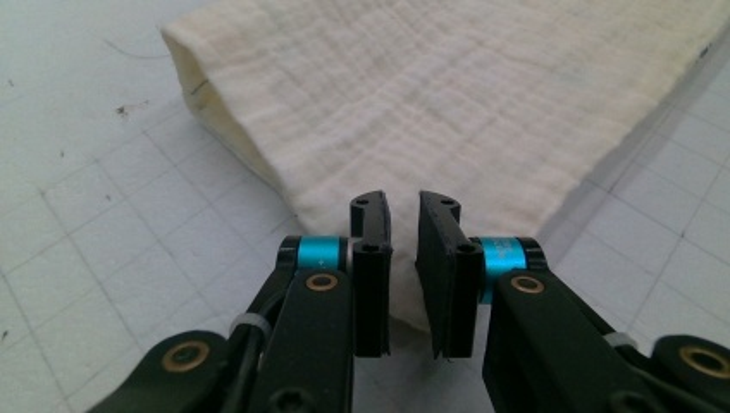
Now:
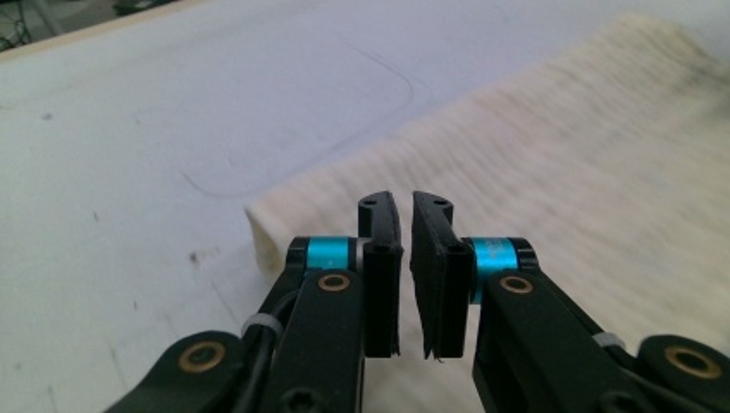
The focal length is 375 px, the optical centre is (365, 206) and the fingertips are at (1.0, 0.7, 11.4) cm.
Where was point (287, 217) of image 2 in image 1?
[203, 34]
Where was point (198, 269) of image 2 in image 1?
[127, 120]
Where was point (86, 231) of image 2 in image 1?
[4, 94]
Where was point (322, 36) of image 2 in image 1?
out of view
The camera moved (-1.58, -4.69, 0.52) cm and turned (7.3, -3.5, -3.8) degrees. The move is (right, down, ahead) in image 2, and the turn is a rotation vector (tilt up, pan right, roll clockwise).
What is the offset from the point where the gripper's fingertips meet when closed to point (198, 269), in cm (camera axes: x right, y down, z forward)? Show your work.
Same point in image 1: (127, 120)
Lens distortion: small
Without the rotation = (127, 120) rotated by (-7.3, 3.5, 3.8) degrees = (167, 157)
Shift in y = 157 - 269 = -112 px
Pixels from centre = 157 - 206 = -49 px
Depth = (focal length * move down - pixels from centre * move ahead) / shift = (375 * (-4.69) - (-49) * 0.52) / (-112) = (-1758.75 - (-25.48)) / (-112) = -1733.27 / (-112) = 15.5 cm
Right of the camera = (x - centre x) * depth / focal length = (198 - 365) * 15.5 / 375 = -6.9 cm
Down from the camera = (y - centre y) * depth / focal length = (269 - 206) * 15.5 / 375 = 2.6 cm
Offset = (right, down, depth) - fingertips = (-6.9, 2.6, 15.5) - (1.0, 0.7, 11.4) = (-7.9, 1.9, 4.1) cm
If I closed now, would that point be between the fingertips? no
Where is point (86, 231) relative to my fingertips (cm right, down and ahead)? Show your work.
Same point in image 1: (4, 94)
Lens distortion: small
Without the rotation = (4, 94) rotated by (-7.3, 3.5, 3.8) degrees = (62, 128)
Shift in y = 128 - 231 = -103 px
Pixels from centre = 128 - 206 = -78 px
Depth = (focal length * move down - pixels from centre * move ahead) / shift = (375 * (-4.69) - (-78) * 0.52) / (-103) = (-1758.75 - (-40.56)) / (-103) = -1718.19 / (-103) = 16.7 cm
Right of the camera = (x - centre x) * depth / focal length = (86 - 365) * 16.7 / 375 = -12.4 cm
Down from the camera = (y - centre y) * depth / focal length = (231 - 206) * 16.7 / 375 = 1.1 cm
Offset = (right, down, depth) - fingertips = (-12.4, 1.1, 16.7) - (1.0, 0.7, 11.4) = (-13.4, 0.4, 5.3) cm
If I closed now, would that point be between the fingertips? no
